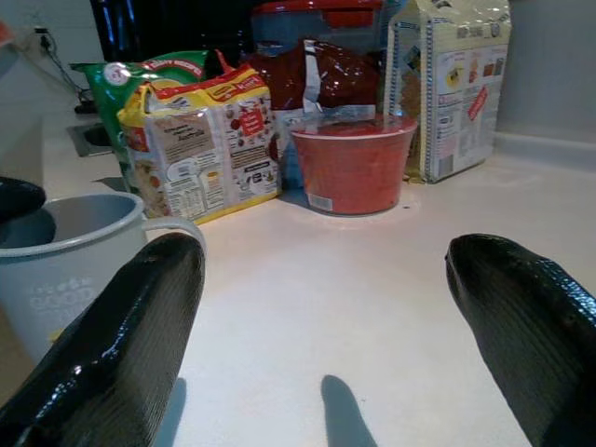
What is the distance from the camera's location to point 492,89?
45.8cm

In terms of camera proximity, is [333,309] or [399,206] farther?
[399,206]

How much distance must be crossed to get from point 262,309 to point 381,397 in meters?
0.10

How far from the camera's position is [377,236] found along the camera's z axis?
33.5cm

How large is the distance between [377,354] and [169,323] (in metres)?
0.15

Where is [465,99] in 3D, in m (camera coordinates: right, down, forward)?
(0.189, -0.135, 0.430)

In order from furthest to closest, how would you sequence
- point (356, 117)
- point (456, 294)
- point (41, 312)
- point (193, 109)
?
point (356, 117) → point (193, 109) → point (41, 312) → point (456, 294)

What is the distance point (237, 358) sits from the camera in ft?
0.68

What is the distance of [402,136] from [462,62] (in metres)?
0.13

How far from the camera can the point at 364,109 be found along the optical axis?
0.45 meters

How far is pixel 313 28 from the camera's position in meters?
0.47

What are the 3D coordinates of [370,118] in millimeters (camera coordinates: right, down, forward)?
(78, -108, 410)

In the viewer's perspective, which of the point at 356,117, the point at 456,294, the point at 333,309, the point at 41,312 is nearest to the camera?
the point at 456,294

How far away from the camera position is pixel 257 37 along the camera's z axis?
0.50 m

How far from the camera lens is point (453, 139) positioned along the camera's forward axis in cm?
44.0

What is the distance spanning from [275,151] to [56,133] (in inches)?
33.30

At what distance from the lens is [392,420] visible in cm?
16.4

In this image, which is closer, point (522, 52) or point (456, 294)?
point (456, 294)

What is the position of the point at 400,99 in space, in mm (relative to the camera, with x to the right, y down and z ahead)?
(119, -138, 439)

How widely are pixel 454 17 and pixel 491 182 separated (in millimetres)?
184

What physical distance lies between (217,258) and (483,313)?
25.7cm

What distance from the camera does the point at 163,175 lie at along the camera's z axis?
0.35 metres

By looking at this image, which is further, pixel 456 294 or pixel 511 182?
pixel 511 182
